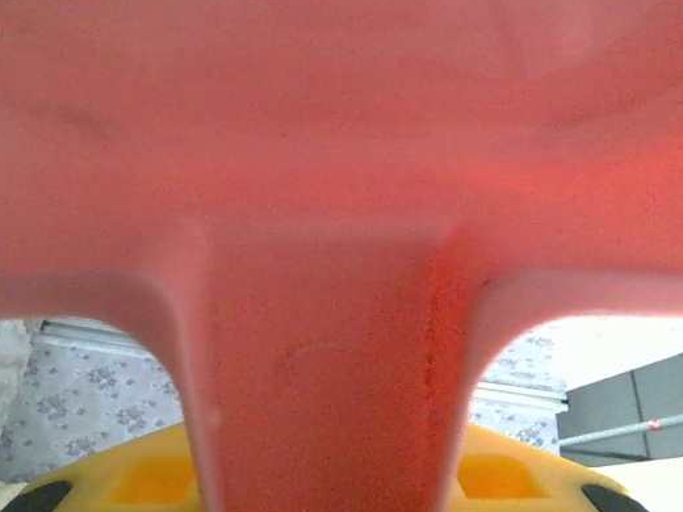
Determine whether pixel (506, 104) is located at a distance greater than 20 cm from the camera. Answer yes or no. no
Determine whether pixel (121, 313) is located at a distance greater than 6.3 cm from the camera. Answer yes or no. no
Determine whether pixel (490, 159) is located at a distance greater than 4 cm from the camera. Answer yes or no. yes
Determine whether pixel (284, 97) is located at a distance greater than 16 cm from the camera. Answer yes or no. no
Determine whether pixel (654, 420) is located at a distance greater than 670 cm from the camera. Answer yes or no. no
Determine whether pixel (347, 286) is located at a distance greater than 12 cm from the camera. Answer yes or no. no
